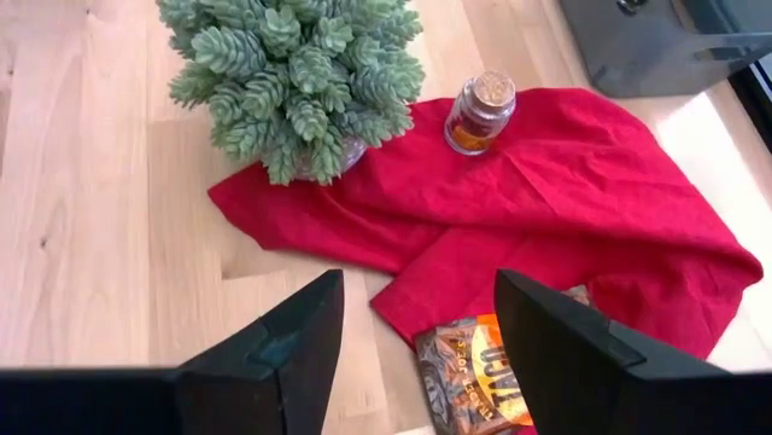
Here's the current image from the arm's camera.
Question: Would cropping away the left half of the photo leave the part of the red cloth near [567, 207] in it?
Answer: Yes.

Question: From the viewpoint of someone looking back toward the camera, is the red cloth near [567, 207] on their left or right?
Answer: Left.

